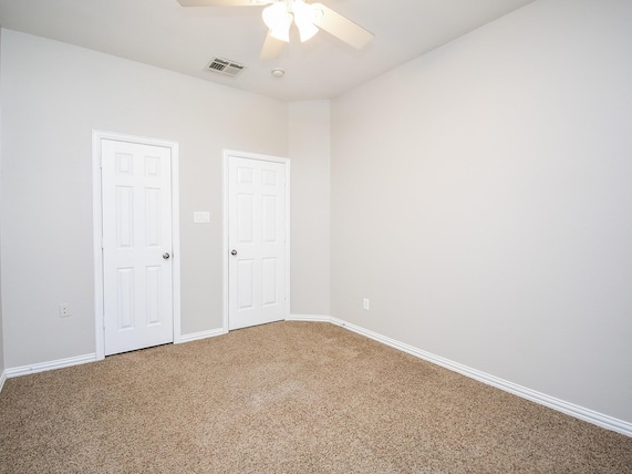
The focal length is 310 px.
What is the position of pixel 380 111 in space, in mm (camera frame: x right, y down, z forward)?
(687, -1348, 3374)

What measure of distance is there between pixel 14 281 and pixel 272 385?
2.26m

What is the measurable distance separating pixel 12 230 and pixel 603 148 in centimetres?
430

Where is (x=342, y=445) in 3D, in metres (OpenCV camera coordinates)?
(0.15, 1.18, 1.78)

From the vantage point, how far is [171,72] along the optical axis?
322 cm

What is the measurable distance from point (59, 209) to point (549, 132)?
3908 mm

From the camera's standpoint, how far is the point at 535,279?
227 cm

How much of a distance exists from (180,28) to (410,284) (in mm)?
3011

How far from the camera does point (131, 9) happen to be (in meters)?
2.30

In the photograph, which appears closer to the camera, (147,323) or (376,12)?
(376,12)

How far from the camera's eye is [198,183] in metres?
3.42

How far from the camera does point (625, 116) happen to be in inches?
74.4

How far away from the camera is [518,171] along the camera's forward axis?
234cm

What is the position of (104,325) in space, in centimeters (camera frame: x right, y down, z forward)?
(-199, 83, 293)

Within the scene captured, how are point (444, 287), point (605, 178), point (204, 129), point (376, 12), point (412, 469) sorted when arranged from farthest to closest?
point (204, 129) > point (444, 287) > point (376, 12) > point (605, 178) > point (412, 469)

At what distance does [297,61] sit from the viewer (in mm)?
3039

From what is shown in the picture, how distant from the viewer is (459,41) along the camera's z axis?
266 centimetres

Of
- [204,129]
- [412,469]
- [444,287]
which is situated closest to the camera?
[412,469]

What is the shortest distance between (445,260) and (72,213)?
334 cm

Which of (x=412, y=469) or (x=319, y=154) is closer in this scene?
(x=412, y=469)

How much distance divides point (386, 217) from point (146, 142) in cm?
255

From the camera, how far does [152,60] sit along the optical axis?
3.01m

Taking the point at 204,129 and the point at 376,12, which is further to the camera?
the point at 204,129
